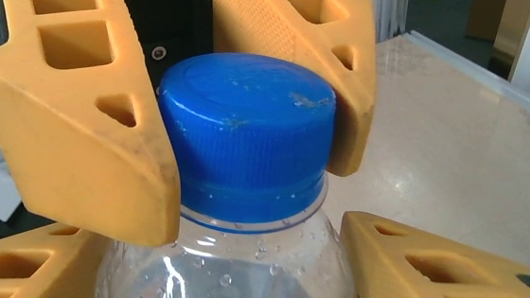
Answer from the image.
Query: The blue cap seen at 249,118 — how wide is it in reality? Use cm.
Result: Probably around 2.5 centimetres.
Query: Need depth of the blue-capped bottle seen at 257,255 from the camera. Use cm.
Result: Estimated at 6.0 centimetres.
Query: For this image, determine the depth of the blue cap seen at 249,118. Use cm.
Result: That's 5.2 centimetres.
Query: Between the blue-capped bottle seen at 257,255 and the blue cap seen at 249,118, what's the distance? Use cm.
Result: Close to 2.5 centimetres.
